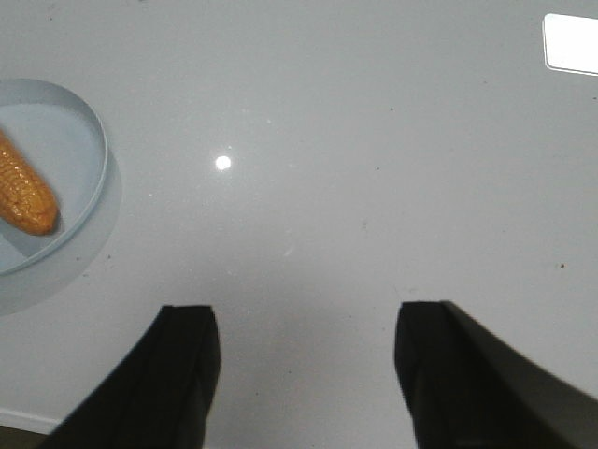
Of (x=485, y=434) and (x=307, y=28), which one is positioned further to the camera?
(x=307, y=28)

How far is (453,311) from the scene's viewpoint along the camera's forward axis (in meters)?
0.10

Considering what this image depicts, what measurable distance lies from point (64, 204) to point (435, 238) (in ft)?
0.97

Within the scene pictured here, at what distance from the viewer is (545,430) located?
6.6 cm

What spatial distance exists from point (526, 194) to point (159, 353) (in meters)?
0.36

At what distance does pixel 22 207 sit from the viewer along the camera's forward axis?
0.34m

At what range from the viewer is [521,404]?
0.237 feet

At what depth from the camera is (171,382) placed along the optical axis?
0.08 m

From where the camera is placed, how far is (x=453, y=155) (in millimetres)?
395

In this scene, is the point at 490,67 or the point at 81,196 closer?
the point at 81,196

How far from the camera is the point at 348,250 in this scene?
35.6 cm

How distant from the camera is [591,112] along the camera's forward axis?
16.31 inches

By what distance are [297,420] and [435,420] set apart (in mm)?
243

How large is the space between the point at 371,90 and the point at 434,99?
0.06m

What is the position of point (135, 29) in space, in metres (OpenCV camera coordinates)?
(-0.159, -0.182, 0.459)

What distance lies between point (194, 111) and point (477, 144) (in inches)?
9.87

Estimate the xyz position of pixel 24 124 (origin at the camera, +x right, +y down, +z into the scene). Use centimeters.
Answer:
(-23.8, -7.8, 40.7)

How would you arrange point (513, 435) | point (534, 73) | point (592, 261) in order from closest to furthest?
point (513, 435), point (592, 261), point (534, 73)

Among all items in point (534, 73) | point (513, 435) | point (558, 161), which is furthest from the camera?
point (534, 73)

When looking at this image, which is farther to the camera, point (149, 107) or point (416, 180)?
point (149, 107)

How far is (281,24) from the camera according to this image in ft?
1.52

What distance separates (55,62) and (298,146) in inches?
9.80

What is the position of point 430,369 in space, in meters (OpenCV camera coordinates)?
(0.026, 0.030, 0.089)
